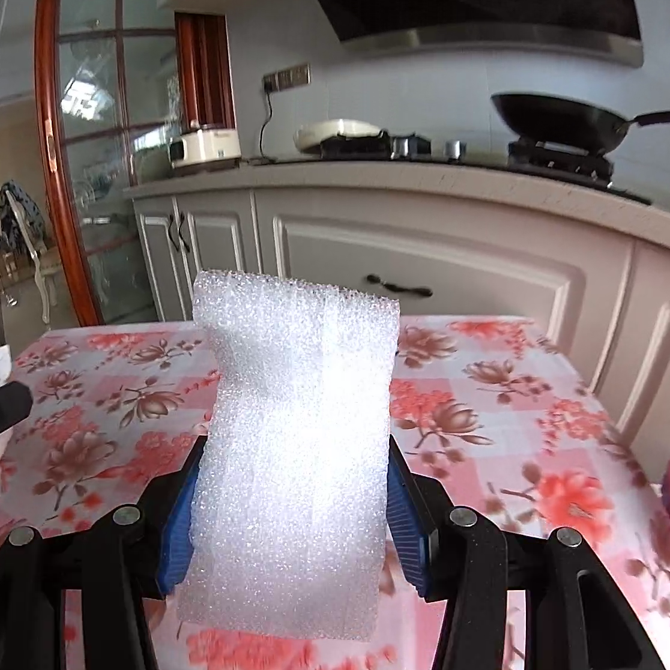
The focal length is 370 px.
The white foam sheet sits 4 inches from the camera.
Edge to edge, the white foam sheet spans 2 inches.
